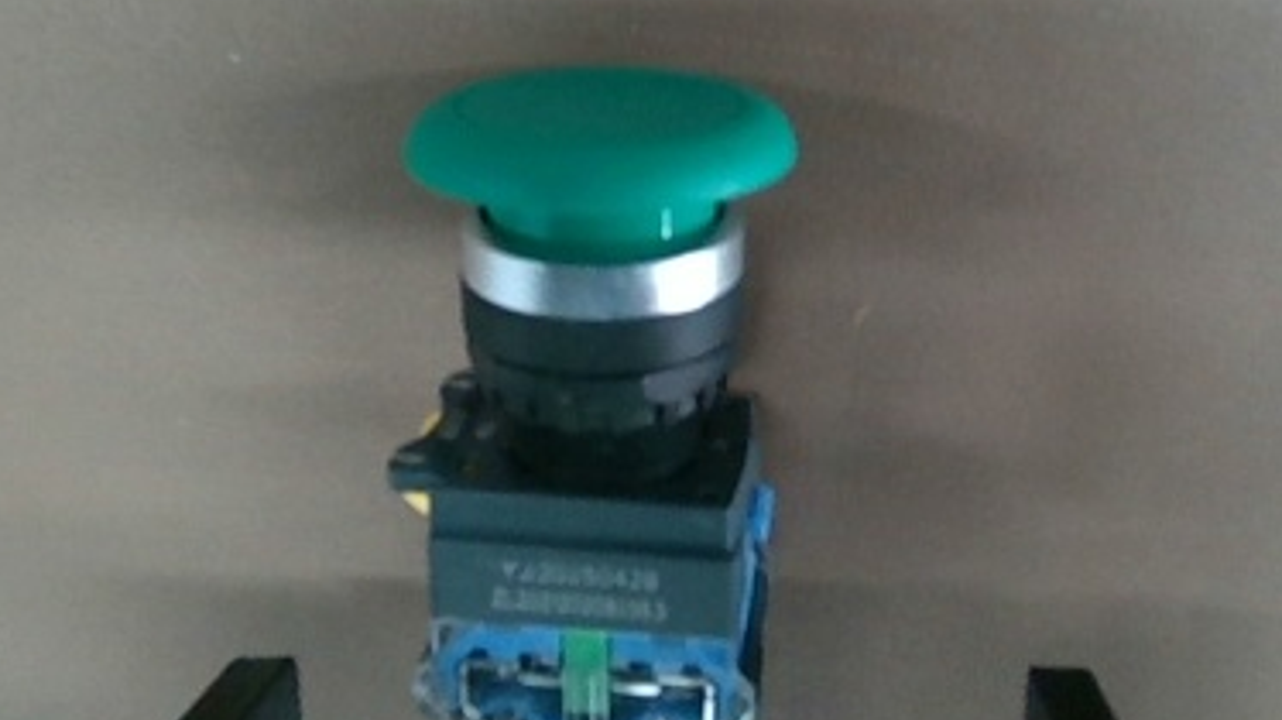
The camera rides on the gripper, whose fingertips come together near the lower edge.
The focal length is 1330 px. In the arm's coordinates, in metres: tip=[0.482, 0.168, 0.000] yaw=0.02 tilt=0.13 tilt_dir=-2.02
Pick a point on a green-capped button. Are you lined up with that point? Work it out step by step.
Green-capped button: at (611, 166)
Where the gripper would land: (675, 707)
Offset right in the picture ≈ -0.001 m
Offset up in the picture ≈ 0.072 m
Picture right, in the arm's axes = (cos(yaw), sin(yaw)) = (cos(0.02), sin(0.02)) = (1.000, 0.020)
Picture up, in the arm's axes = (-sin(yaw), cos(yaw)) = (-0.020, 1.000)
Move = offset right × picture right + offset up × picture up = -0.001 × (1.000, 0.020) + 0.072 × (-0.020, 1.000) = (-0.002, 0.072) m
Target = tip + move = (0.482, 0.168) + (-0.002, 0.072) = (0.480, 0.240) m
Distance to move = √((-0.002)² + 0.072²) = 0.072 m
Lined up (within 0.02 m)? 0.072 ≥ 0.02, so no
